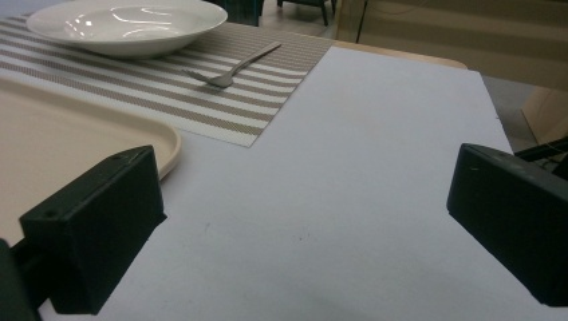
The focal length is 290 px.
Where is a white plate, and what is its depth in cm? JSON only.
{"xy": [121, 28], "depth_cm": 38.6}
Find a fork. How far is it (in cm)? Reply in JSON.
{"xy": [221, 80], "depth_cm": 29.5}
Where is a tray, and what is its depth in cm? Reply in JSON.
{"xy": [62, 133], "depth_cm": 20.9}
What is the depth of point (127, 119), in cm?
21.5
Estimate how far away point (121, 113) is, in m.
0.216
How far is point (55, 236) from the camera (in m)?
0.052
